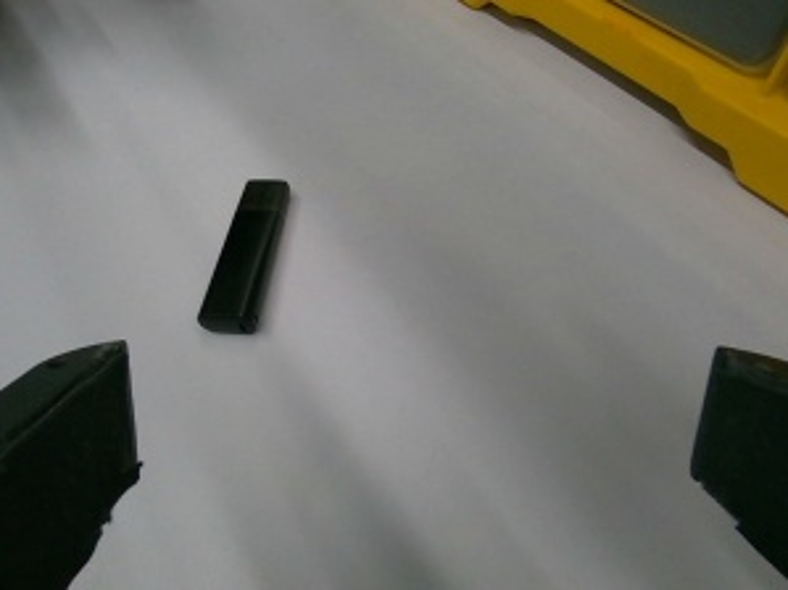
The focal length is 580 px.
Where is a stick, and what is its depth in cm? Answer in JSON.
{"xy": [246, 254], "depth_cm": 18.9}
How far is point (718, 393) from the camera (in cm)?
8.4
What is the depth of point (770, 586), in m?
0.13
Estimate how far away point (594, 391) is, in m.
0.16
